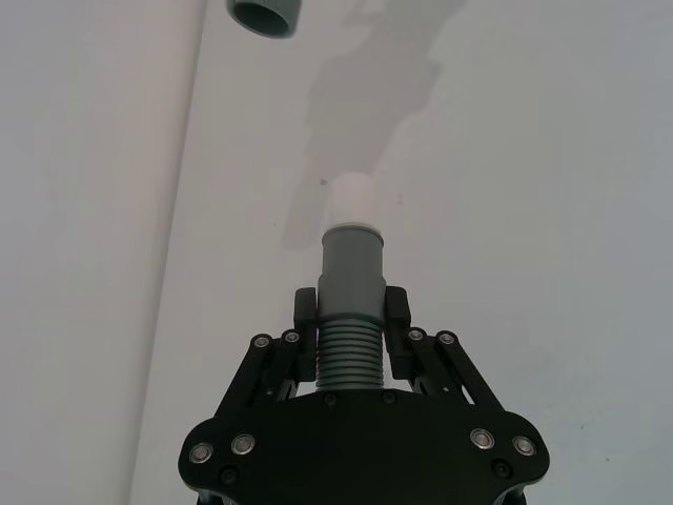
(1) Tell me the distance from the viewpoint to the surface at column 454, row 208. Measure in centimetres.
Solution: 22.6 cm
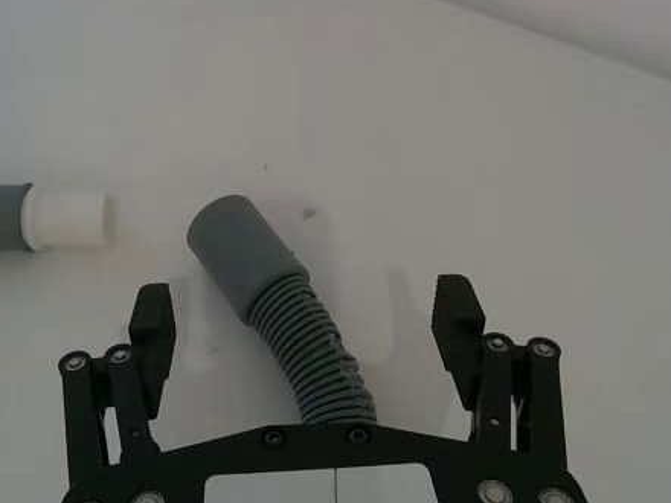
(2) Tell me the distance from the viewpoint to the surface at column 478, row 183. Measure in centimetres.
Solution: 22.9 cm
